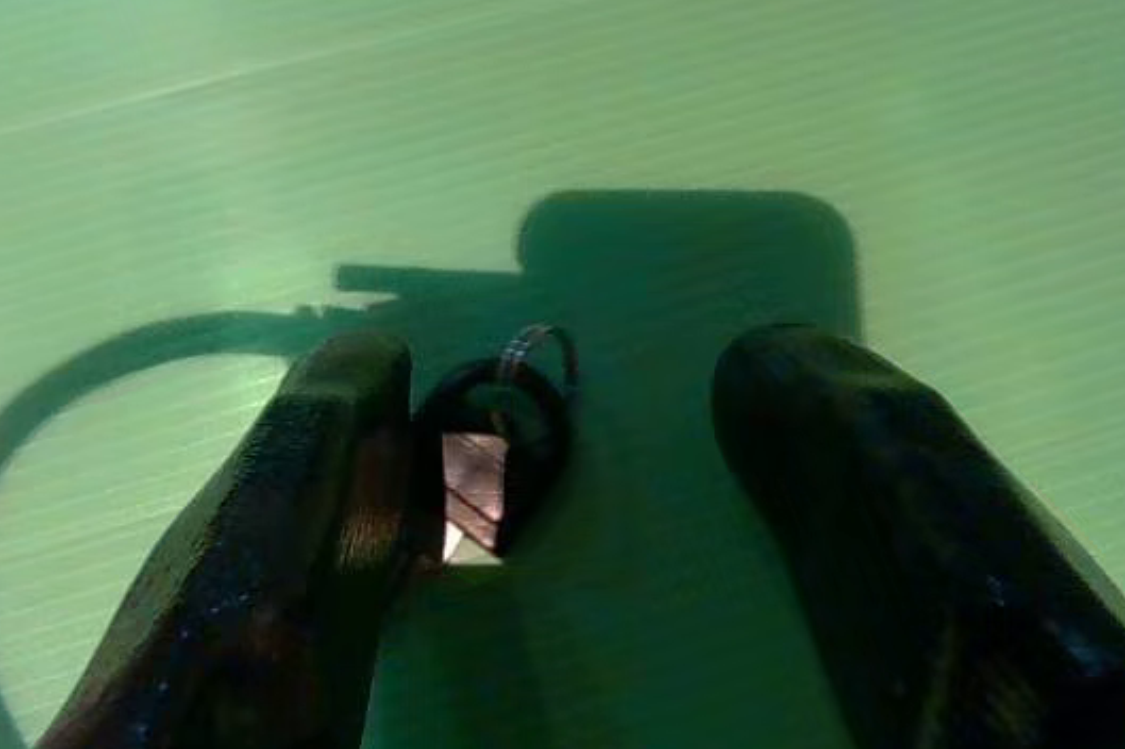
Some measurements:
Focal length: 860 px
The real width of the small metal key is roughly 18 millimetres.
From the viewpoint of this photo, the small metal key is 104 millimetres away.
